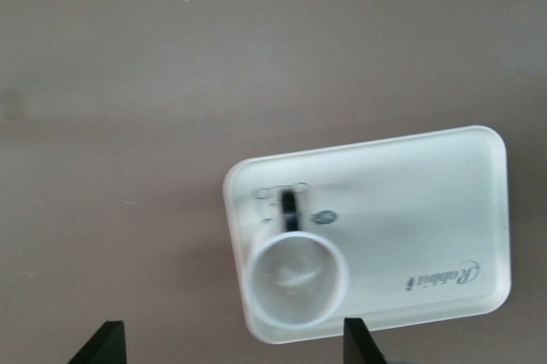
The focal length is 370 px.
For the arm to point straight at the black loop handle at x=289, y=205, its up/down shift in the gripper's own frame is 0.024 meters up.
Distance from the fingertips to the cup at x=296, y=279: 0.271 meters.
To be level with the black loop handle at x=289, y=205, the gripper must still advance 0.229 meters.
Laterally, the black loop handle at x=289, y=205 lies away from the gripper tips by 0.041 meters right.
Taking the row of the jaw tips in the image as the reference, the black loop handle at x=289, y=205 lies above it.
